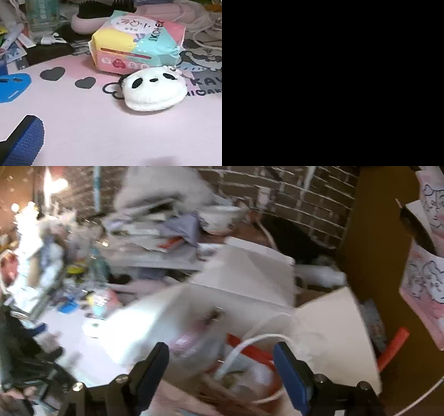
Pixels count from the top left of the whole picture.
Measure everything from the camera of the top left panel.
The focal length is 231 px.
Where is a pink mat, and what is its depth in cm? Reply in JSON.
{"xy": [96, 136], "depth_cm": 18.3}
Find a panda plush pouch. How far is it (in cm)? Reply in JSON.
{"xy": [156, 90], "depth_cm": 19.7}
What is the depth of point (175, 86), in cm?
20.0
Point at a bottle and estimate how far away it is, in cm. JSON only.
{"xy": [39, 2], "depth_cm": 31.9}
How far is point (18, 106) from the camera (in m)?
0.204
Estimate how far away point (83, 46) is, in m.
0.299
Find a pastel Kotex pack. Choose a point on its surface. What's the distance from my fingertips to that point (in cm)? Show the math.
Where the fingertips would meet: at (132, 114), depth ≈ 13.1 cm
Pastel Kotex pack: at (137, 43), depth ≈ 22.2 cm
Forward = object depth − fingertip depth = 22.2 − 13.1 = 9.1 cm
Right of the fingertips ≈ 0.5 cm
Down from the fingertips ≈ -4.6 cm
Straight-line distance = √(forward² + right² + down²) = √(9.1² + 0.5² + (-4.6)²) = 10.2 cm
